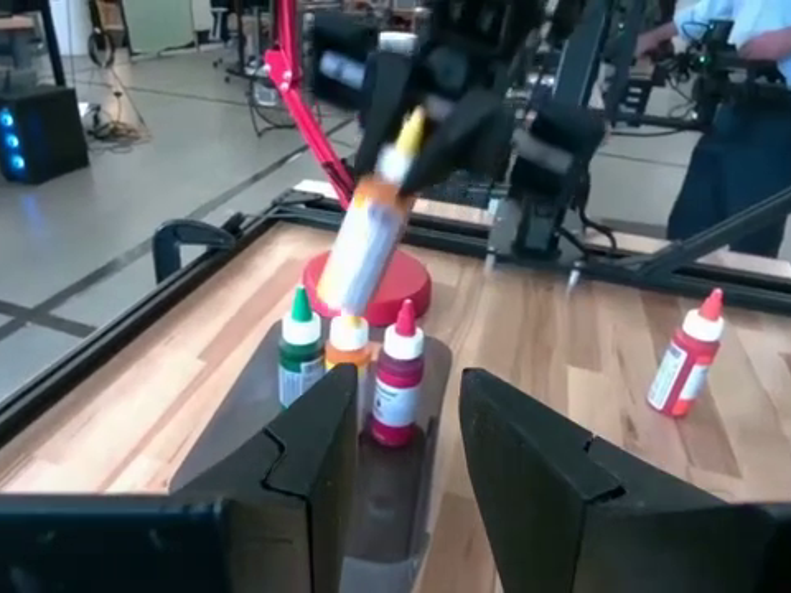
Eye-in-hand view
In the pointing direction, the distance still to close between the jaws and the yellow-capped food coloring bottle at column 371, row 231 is 20 cm.
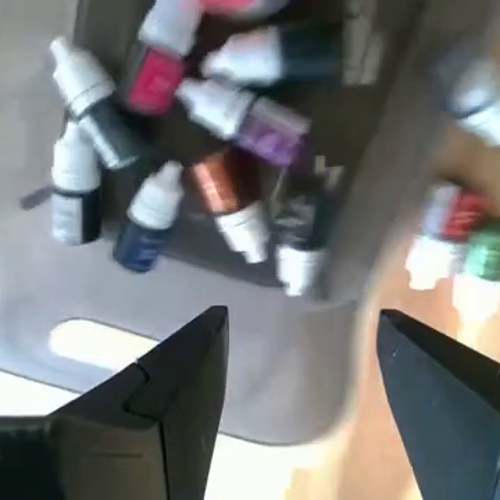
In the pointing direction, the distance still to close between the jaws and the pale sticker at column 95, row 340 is 10 cm.
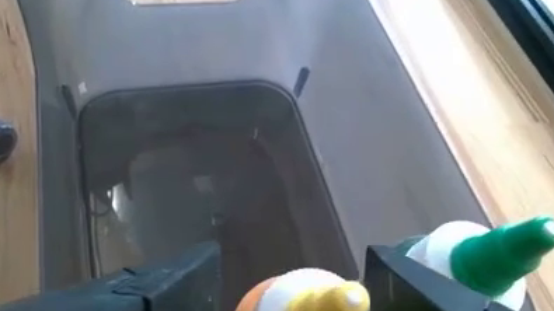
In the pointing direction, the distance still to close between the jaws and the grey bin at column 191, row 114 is 15 cm.
